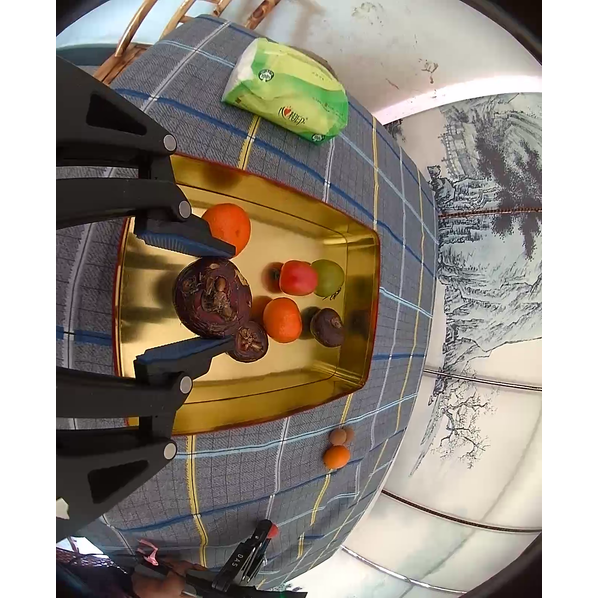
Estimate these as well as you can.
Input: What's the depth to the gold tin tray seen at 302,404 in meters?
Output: 0.191 m
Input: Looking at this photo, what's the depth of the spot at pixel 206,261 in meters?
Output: 0.105 m
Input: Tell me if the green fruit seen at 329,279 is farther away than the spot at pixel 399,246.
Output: nope
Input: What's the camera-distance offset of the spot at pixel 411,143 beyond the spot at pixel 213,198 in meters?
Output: 0.475 m
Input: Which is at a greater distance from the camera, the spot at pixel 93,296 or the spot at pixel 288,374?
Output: the spot at pixel 288,374
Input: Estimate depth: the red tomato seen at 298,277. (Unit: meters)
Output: 0.197 m
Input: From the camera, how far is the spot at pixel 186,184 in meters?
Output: 0.152 m
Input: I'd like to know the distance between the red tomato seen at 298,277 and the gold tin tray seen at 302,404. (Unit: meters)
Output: 0.112 m
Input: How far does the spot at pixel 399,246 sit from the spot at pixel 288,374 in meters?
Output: 0.302 m
